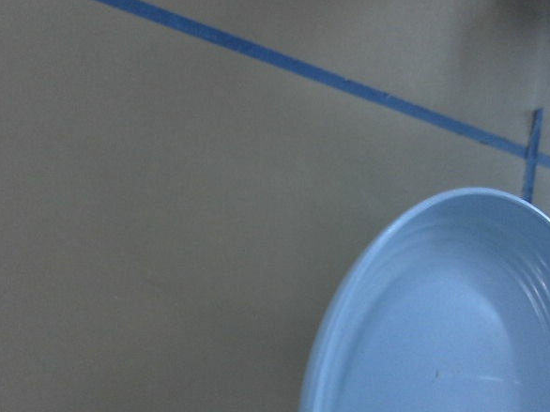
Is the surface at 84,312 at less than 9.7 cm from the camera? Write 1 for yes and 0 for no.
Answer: 0
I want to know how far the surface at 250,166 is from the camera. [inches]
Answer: 10.7
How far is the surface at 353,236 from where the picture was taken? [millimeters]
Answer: 288
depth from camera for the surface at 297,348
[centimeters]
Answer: 26.7
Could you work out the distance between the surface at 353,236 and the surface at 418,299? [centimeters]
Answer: 8.2
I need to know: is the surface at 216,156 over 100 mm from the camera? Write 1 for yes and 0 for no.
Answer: 1
